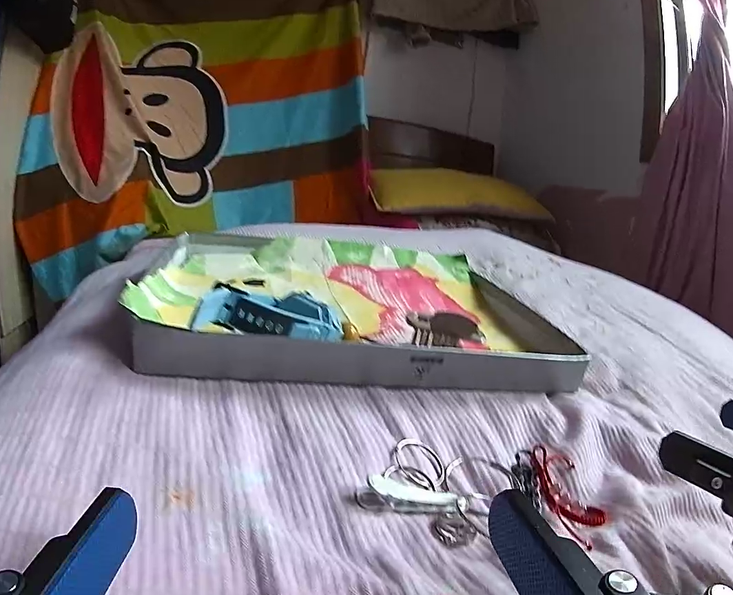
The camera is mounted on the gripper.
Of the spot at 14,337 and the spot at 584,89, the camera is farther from the spot at 584,89.
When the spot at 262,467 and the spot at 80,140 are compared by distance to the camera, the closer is the spot at 262,467.
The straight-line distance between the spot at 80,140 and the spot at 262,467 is 139.4 centimetres.
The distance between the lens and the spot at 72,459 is 13.4 centimetres.
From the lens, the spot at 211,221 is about 139.7 centimetres away.
